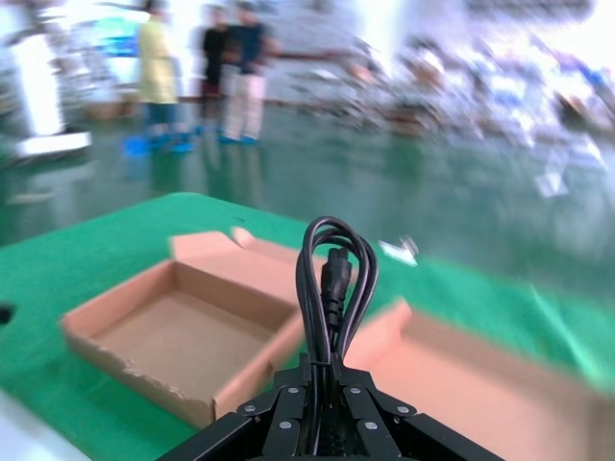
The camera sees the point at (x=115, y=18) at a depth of 160 in.
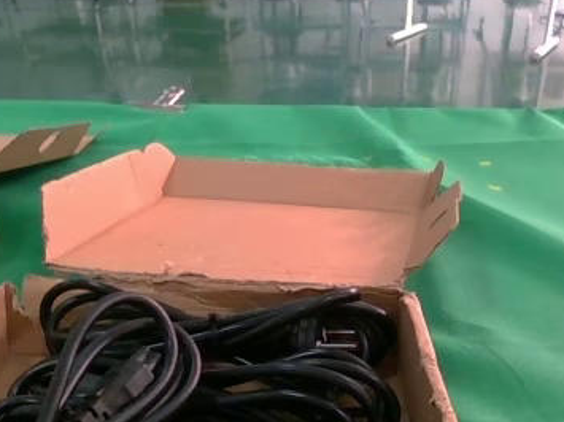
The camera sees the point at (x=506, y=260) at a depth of 17 in.
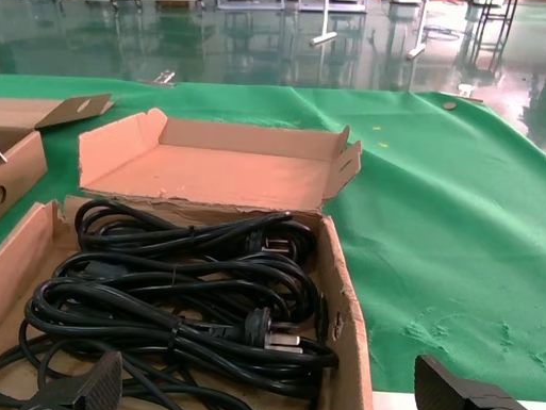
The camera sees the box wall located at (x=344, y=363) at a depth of 9 in.
